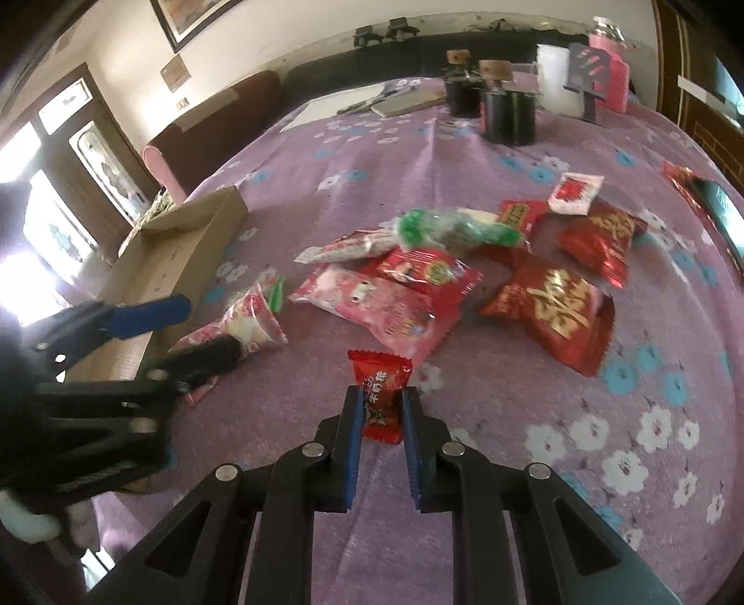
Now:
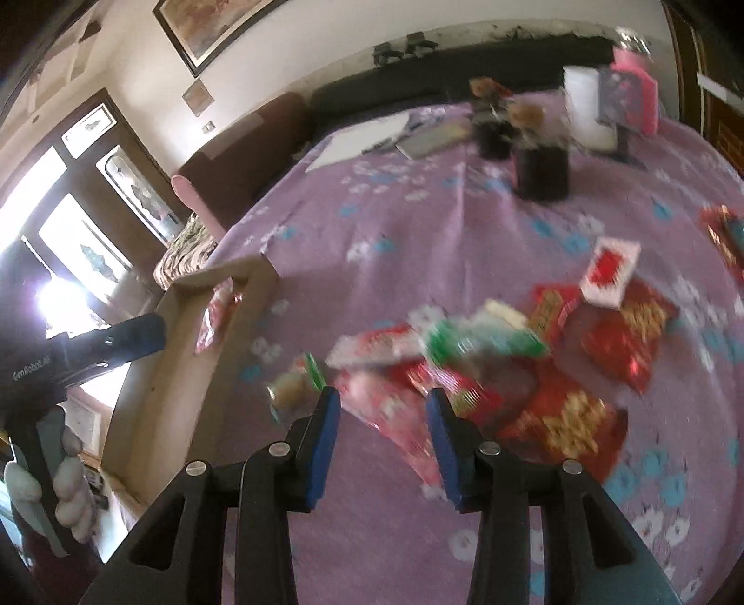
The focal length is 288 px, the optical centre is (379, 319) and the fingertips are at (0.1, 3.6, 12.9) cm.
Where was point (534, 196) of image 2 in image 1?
[501, 139]
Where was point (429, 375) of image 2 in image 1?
[403, 259]
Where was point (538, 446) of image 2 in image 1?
[523, 322]
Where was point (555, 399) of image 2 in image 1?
[537, 275]
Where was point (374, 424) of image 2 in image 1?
[344, 308]
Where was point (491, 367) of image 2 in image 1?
[466, 255]
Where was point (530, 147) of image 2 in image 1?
[499, 94]
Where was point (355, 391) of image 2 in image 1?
[324, 285]
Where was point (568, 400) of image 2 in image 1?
[550, 275]
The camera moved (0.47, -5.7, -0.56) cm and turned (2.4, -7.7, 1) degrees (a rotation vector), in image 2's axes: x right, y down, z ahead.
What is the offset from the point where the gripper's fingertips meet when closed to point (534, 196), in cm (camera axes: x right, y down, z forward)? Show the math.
In image 1: (501, 139)
Lens distortion: too large to triangulate
Depth by eye ~ 21.2 cm
Right of the camera ~ 13.9 cm
Down from the camera ~ -11.0 cm
Offset = (right, down, depth) - fingertips = (13.9, -11.0, 21.2) - (0.1, 3.6, 12.9) = (13.8, -14.6, 8.3) cm
Between the fingers? no
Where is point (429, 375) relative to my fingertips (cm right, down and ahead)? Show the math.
In image 1: (403, 259)
Lens distortion: small
Without the rotation = (403, 259) rotated by (-2.4, 7.7, -1) degrees = (441, 270)
Disparity in y = 270 - 375 = -105 px
Pixels from centre = 270 - 319 = -49 px
Depth = (focal length * move down - pixels from centre * move ahead) / disparity = (288 * (-5.7) - (-49) * (-0.56)) / (-105) = (-1641.6 - 27.44) / (-105) = -1669.04 / (-105) = 15.9 cm
Right of the camera ~ 2.9 cm
Down from the camera ~ 3.2 cm
Offset = (right, down, depth) - fingertips = (2.9, 3.2, 15.9) - (0.1, 3.6, 12.9) = (2.8, -0.4, 3.0) cm
Between the fingers? no
